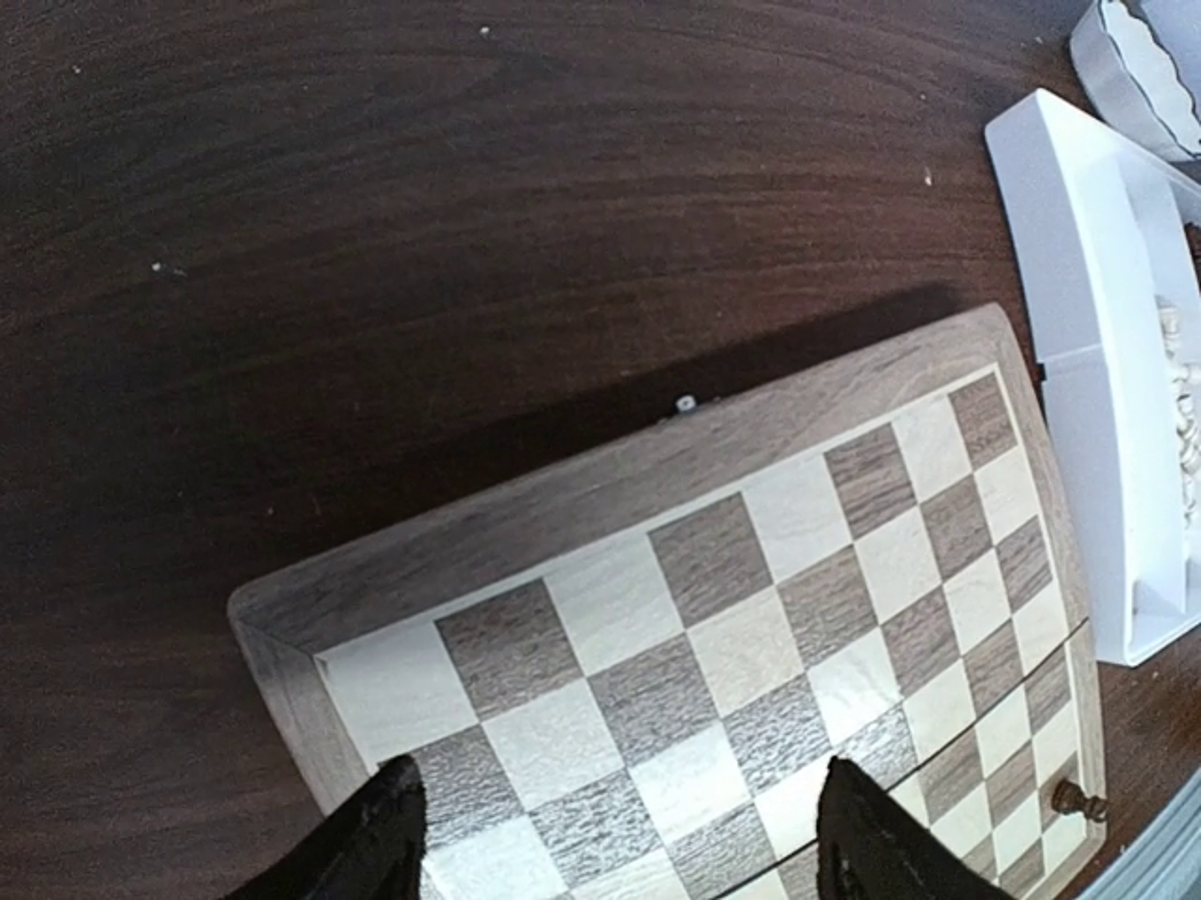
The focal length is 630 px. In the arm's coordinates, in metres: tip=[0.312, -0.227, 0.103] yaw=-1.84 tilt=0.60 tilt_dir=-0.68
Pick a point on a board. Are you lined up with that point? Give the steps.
Board: pixel (751, 619)
Going straight down, the gripper lands at: (552, 698)
Offset right in the image ≈ 0.058 m
Offset up in the image ≈ 0.020 m
Image right, in the arm's axes = (cos(yaw), sin(yaw)) = (cos(-1.84), sin(-1.84)) = (-0.266, -0.964)
Image up, in the arm's axes = (-sin(yaw), cos(yaw)) = (0.964, -0.266)
Move = offset right × image right + offset up × image up = 0.058 × (-0.266, -0.964) + 0.020 × (0.964, -0.266) = (0.004, -0.061) m
Goal = tip + move = (0.312, -0.227) + (0.004, -0.061) = (0.316, -0.288) m
Length of the move = √(0.004² + (-0.061)²) = 0.061 m
Lined up (within 0.02 m)? 0.061 ≥ 0.02, so no
